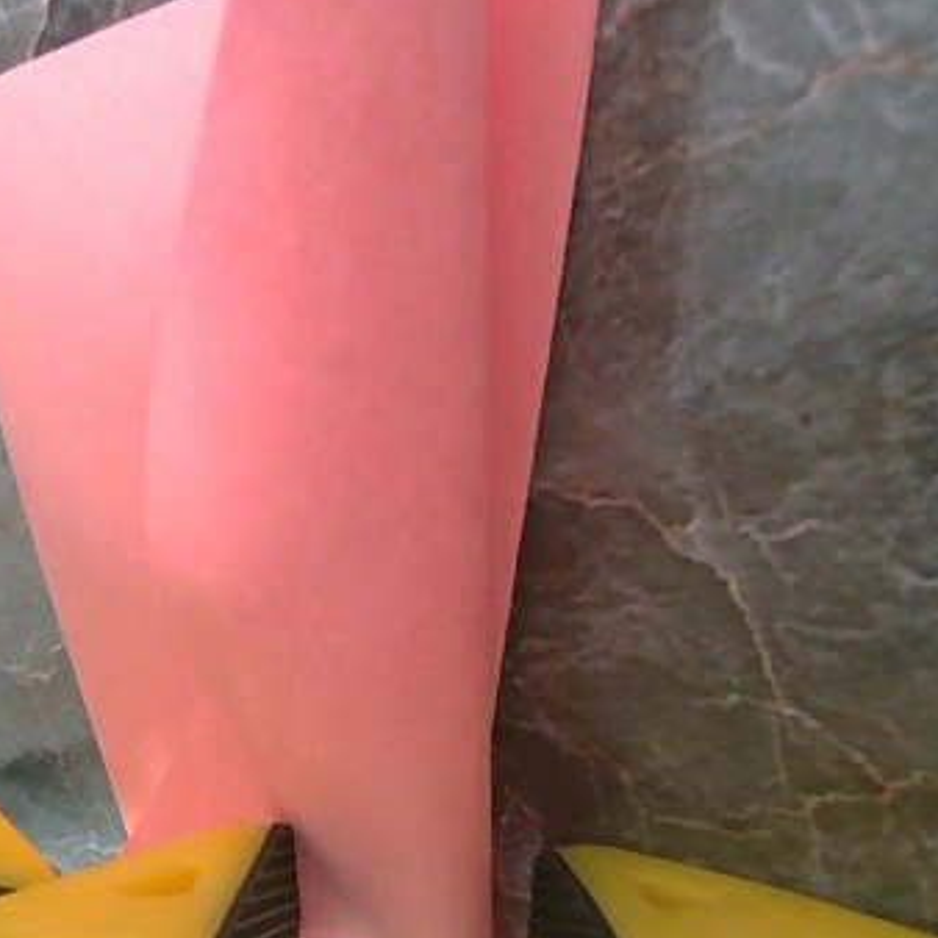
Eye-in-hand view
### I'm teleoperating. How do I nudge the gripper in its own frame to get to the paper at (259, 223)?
13 mm left, 53 mm up, 14 mm forward.

